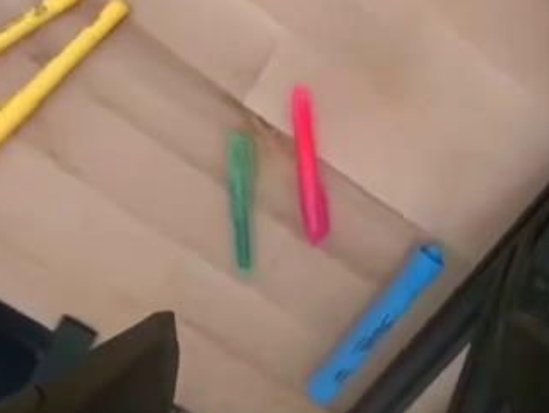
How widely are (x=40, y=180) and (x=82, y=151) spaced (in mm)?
34

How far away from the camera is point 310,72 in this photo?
0.30 meters

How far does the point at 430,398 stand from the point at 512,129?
171mm

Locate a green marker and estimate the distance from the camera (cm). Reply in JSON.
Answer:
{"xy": [243, 201], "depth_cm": 32.0}

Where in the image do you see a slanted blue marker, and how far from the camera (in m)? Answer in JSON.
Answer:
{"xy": [378, 323], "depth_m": 0.320}

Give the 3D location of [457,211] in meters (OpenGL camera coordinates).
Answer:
(0.104, -0.003, -0.312)

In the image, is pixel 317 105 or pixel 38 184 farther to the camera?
pixel 38 184

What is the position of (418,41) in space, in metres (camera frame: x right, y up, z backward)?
(0.074, 0.084, -0.289)

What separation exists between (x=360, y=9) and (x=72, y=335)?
262 mm

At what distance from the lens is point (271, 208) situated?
0.32 m

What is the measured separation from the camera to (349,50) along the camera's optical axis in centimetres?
29.4

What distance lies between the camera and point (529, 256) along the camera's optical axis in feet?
0.92

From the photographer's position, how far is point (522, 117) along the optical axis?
29.4cm

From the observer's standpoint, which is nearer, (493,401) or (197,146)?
(493,401)

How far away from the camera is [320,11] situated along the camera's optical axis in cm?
29.0

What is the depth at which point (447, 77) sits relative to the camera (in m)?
0.29

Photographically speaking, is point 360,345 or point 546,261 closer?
point 546,261

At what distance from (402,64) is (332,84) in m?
0.04

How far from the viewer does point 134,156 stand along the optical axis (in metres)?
0.32
